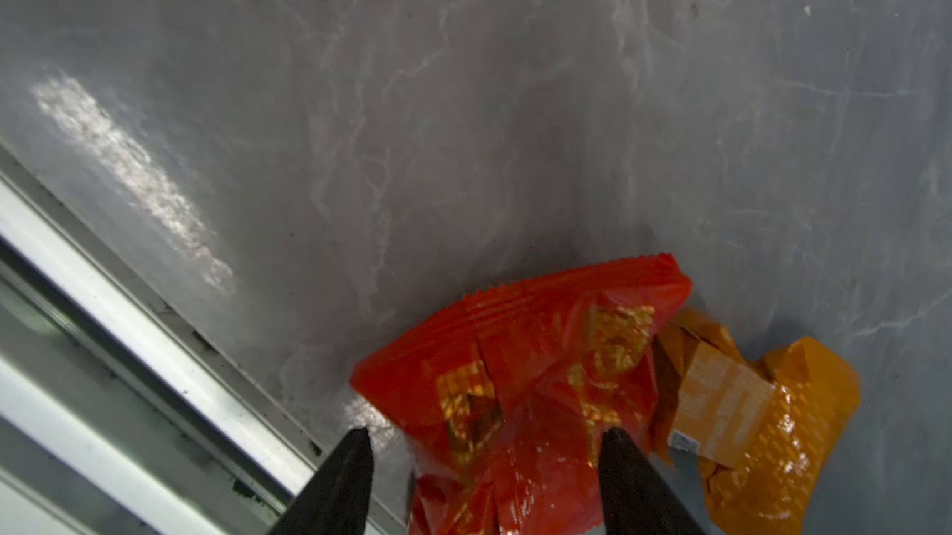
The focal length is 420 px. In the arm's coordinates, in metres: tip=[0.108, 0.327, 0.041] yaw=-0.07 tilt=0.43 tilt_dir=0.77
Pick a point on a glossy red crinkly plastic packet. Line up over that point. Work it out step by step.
Glossy red crinkly plastic packet: at (505, 384)
Spot straight below the gripper: (476, 443)
Gap right in the picture ≈ 0.007 m
Gap up in the picture ≈ 0.013 m
Picture right, in the arm's axes = (cos(yaw), sin(yaw)) = (cos(-0.07), sin(-0.07)) = (0.998, -0.070)
Picture up, in the arm's axes = (-sin(yaw), cos(yaw)) = (0.070, 0.998)
Move = gap right × picture right + gap up × picture up = 0.007 × (0.998, -0.070) + 0.013 × (0.070, 0.998) = (0.008, 0.012) m
Target = tip + move = (0.108, 0.327) + (0.008, 0.012) = (0.116, 0.339) m
Length of the move = √(0.008² + 0.012²) = 0.014 m
Lined up before the move (within 0.02 m)? 0.014 < 0.02, so yes
